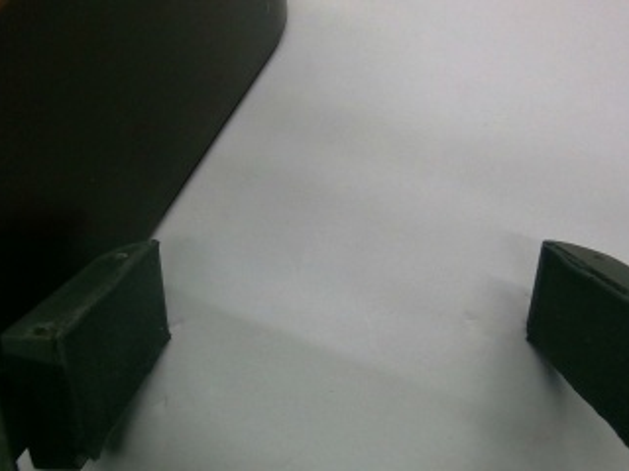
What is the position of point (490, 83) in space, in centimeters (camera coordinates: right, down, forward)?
(7.3, -6.3, 17.7)

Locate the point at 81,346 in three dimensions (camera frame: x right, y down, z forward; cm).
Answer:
(-3.6, 1.7, 6.6)

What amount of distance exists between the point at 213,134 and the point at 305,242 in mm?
58

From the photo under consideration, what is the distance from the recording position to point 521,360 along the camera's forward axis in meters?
0.124

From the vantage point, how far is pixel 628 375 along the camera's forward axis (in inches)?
2.89

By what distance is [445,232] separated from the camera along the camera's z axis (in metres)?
0.145

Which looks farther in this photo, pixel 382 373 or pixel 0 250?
pixel 382 373

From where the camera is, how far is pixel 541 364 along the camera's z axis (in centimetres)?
12.3

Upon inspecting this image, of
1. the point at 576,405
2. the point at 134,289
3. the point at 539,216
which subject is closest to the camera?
the point at 134,289

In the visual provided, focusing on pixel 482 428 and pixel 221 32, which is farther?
pixel 221 32

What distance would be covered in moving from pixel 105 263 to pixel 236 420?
0.063m

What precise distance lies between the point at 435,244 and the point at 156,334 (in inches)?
3.60

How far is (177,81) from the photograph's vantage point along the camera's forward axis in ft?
0.451

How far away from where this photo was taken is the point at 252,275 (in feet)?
0.460

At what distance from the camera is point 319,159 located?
0.162 m

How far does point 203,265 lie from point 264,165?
4.5 cm

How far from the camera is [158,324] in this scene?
0.318ft
